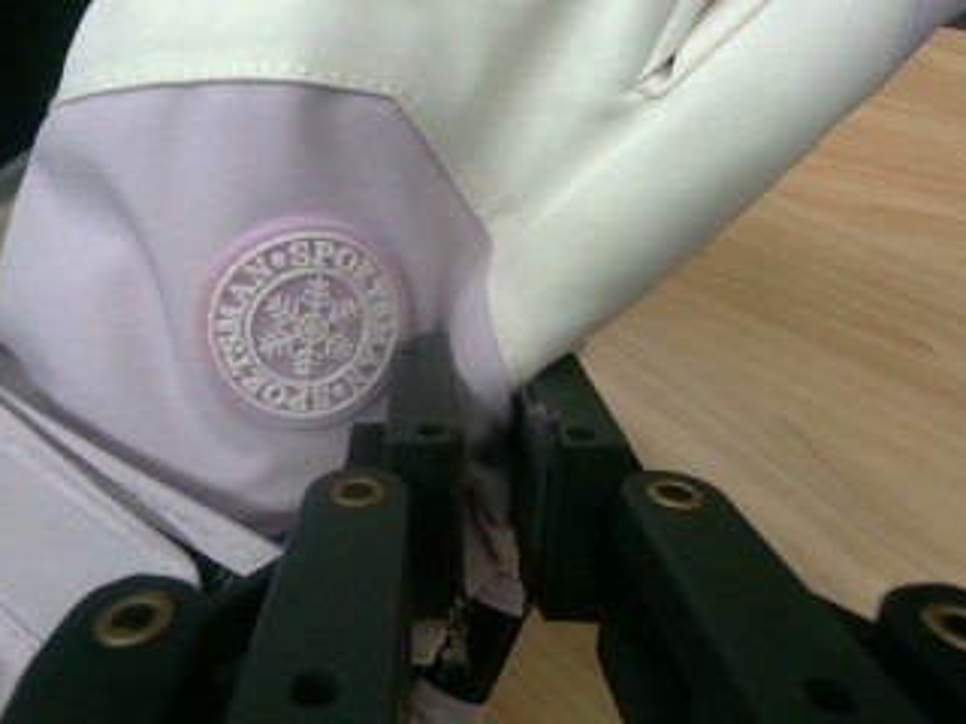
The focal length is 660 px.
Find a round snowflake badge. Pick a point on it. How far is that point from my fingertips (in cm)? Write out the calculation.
Where the fingertips would meet: pixel (464, 399), depth ≈ 11.2 cm
Round snowflake badge: pixel (303, 300), depth ≈ 8.7 cm
Forward = object depth − fingertip depth = 8.7 − 11.2 = -2.5 cm
Right of the fingertips ≈ -2.3 cm
Down from the fingertips ≈ -1.5 cm
Total distance = √(forward² + right² + down²) = √((-2.5)² + (-2.3)² + (-1.5)²) = 3.7 cm
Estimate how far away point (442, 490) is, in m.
0.076
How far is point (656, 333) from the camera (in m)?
0.279
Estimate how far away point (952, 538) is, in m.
0.212
